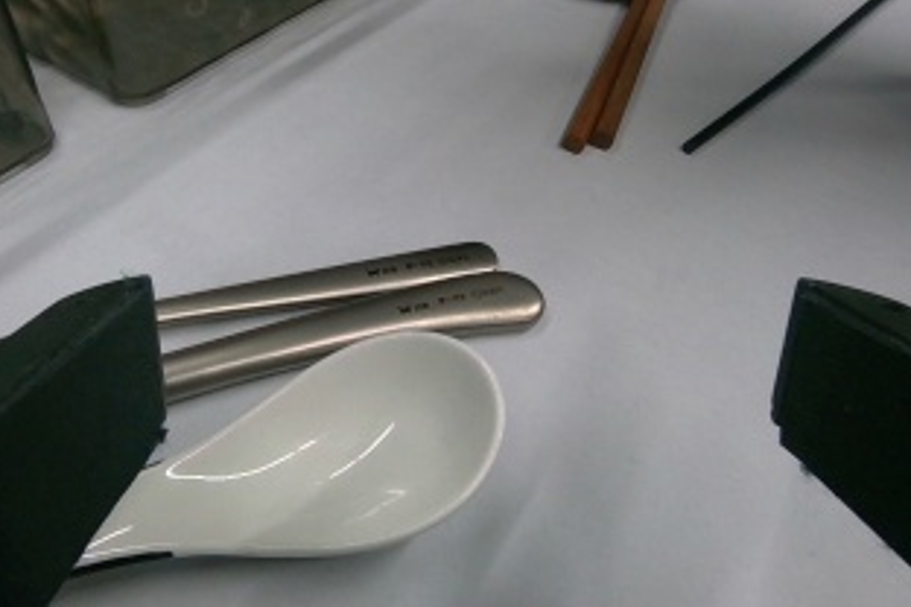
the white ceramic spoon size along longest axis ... 7.2 cm
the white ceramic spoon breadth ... 3.3 cm
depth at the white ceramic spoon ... 13.0 cm
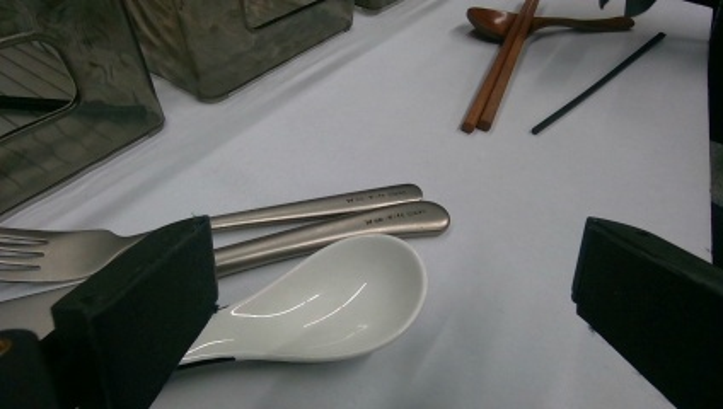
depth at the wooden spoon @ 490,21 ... 29.5 cm
